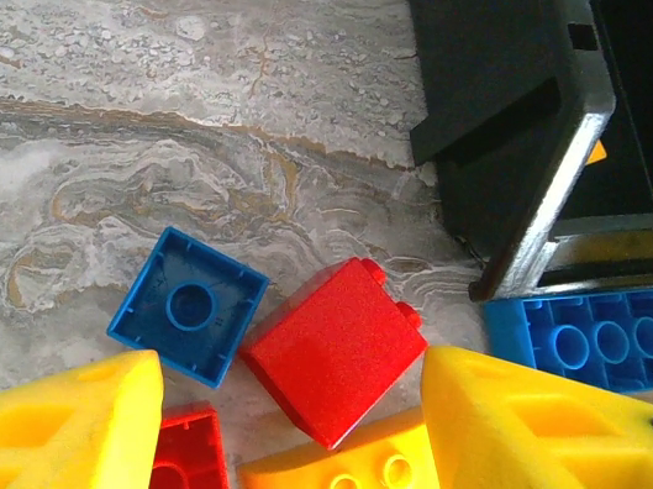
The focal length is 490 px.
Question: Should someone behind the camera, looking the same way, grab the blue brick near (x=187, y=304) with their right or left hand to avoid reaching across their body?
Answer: left

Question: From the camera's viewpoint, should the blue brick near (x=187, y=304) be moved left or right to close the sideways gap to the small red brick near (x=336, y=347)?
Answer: right

